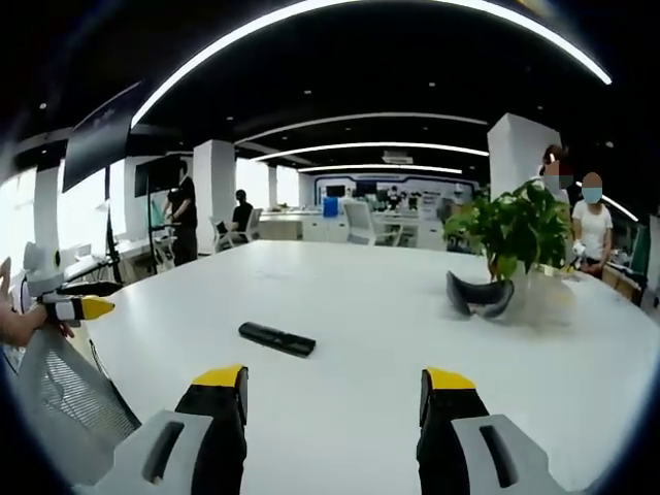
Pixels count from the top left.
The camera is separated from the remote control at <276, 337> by 344mm.
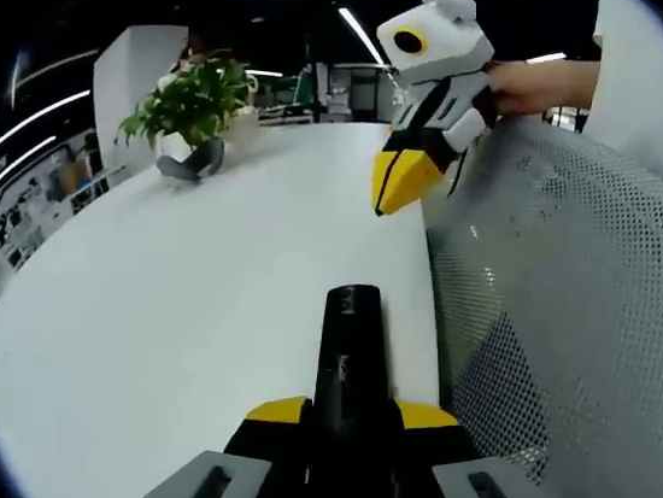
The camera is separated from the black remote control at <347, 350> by 116mm.
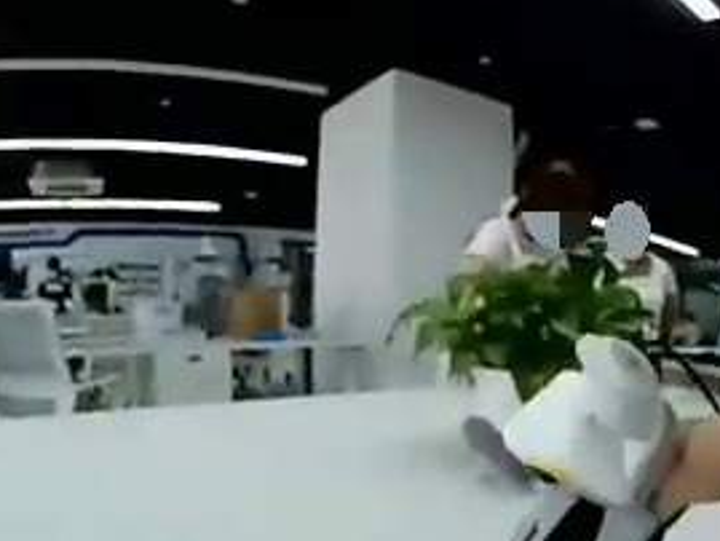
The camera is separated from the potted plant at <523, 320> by 741mm.
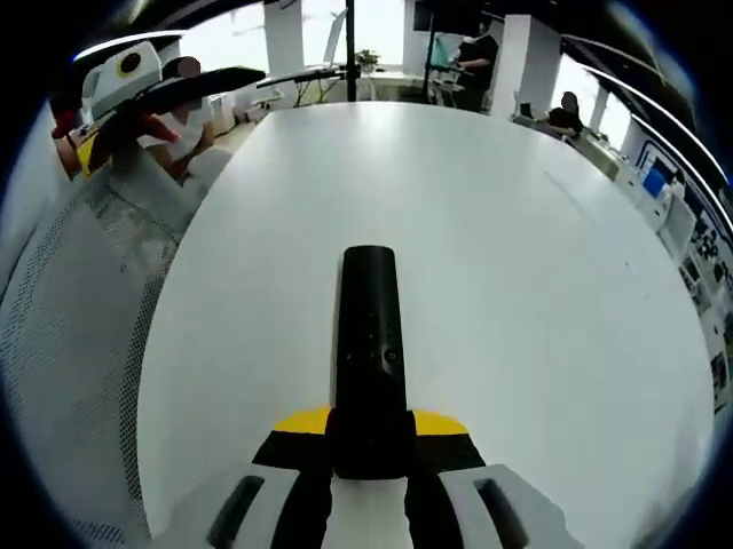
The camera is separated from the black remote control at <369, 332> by 128mm.
